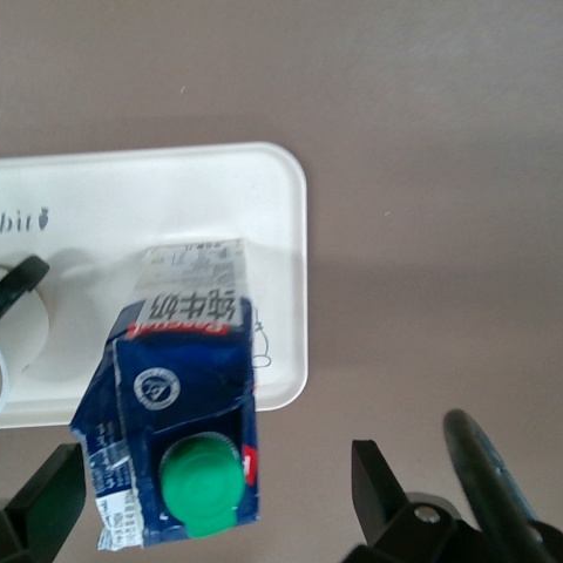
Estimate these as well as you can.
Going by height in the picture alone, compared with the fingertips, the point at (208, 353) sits higher.
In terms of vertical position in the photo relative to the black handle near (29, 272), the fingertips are further down.
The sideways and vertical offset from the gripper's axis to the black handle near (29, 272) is 13.0 cm left and 5.1 cm up.
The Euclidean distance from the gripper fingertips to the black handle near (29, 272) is 19.7 cm.
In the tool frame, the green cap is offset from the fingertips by 0.6 cm left, 1.0 cm down and 0.2 cm back.
